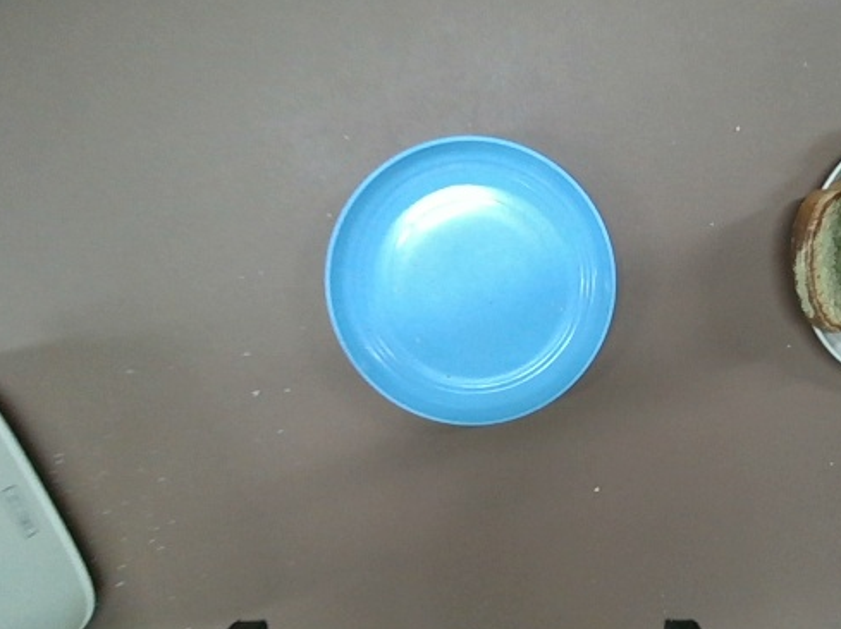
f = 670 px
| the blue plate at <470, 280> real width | 20.0cm |
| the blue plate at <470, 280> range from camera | 47.5cm |
